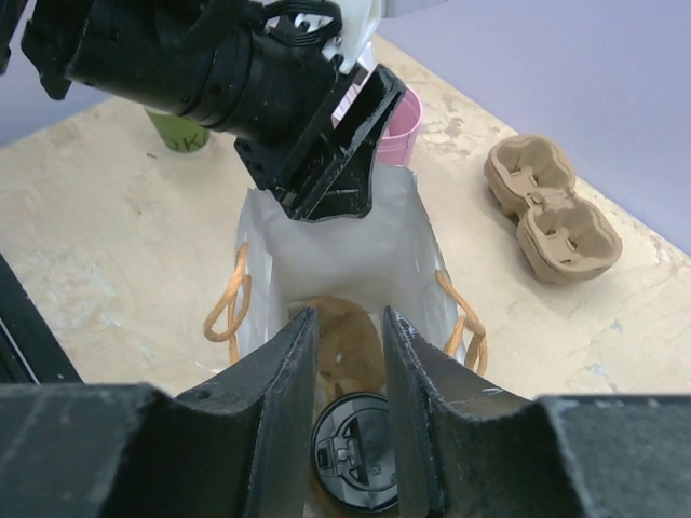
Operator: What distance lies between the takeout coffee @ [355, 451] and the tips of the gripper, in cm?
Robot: 20.4 cm
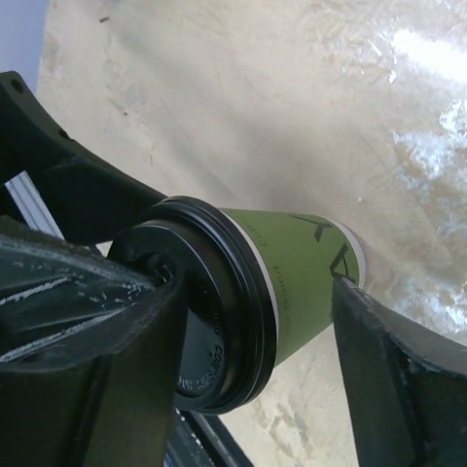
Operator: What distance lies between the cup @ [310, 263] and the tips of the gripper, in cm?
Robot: 3.7 cm
